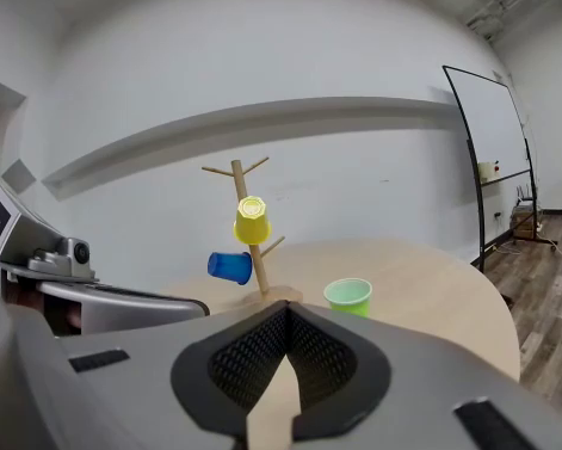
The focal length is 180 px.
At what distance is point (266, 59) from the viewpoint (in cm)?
74.3

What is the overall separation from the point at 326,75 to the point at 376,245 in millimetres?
921

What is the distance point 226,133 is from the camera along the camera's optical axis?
0.908 m

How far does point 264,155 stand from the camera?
943 mm

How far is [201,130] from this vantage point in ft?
2.920

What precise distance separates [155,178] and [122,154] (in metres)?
0.308

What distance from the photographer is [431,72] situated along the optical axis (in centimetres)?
84.6

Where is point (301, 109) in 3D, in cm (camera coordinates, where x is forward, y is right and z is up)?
(89.1, 11.4, 65.4)

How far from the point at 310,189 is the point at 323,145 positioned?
28.0 centimetres

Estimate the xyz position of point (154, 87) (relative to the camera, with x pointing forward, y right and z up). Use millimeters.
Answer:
(691, -694, 722)

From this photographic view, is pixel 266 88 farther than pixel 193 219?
No

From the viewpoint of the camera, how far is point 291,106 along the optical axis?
2.784 feet

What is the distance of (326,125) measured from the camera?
0.961 metres

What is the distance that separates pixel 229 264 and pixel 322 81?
3.312 ft

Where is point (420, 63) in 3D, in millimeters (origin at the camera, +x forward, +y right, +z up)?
(833, 1071, 1203)

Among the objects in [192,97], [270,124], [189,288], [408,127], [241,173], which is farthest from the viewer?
[408,127]

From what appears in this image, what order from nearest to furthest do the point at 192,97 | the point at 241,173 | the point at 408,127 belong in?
the point at 241,173
the point at 192,97
the point at 408,127

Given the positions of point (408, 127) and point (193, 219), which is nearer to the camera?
point (193, 219)

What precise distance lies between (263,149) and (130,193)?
833 millimetres

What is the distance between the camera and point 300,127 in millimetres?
947

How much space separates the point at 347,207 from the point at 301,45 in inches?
39.77

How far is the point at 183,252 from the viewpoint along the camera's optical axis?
0.941 m
